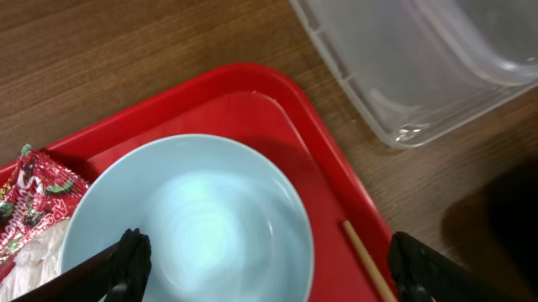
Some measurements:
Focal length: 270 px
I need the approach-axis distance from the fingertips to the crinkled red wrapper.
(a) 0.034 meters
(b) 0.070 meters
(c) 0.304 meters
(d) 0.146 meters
b
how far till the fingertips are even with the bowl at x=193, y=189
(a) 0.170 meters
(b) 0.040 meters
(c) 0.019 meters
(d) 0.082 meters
d
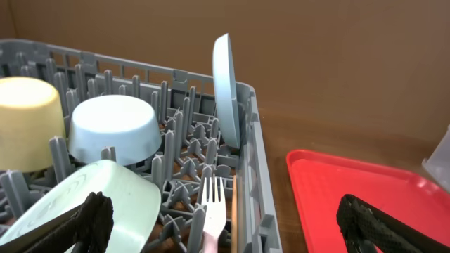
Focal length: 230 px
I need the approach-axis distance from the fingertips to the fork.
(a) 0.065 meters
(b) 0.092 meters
b
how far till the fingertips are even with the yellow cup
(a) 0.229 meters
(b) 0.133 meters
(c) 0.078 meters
b
